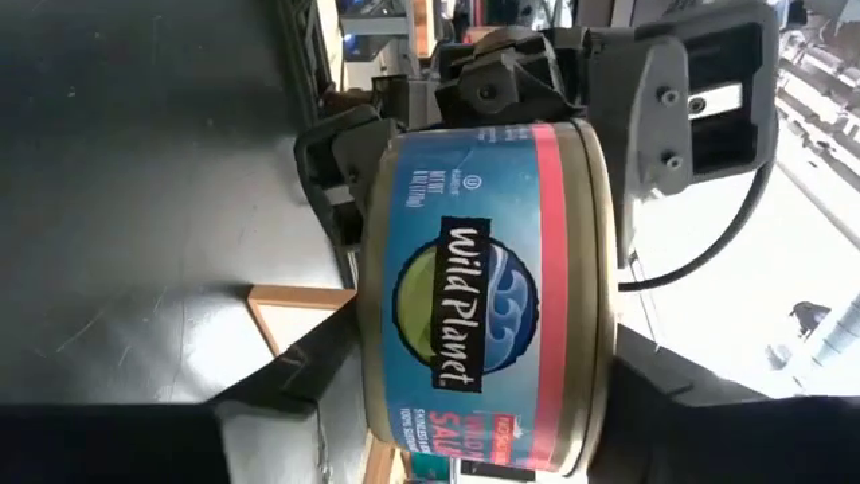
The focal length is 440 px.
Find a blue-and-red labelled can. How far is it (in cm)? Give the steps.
Pixel: (488, 281)
Edges: (359, 298), (613, 298)
Span in the image = 613 − 359 = 254 px
Physical span ≈ 4.6 cm
Depth = focal length × physical span ÷ span in the image = 440 × 4.6 ÷ 254 = 8.0 cm
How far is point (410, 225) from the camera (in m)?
0.084
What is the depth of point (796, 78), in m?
2.666
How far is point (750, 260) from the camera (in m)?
2.719
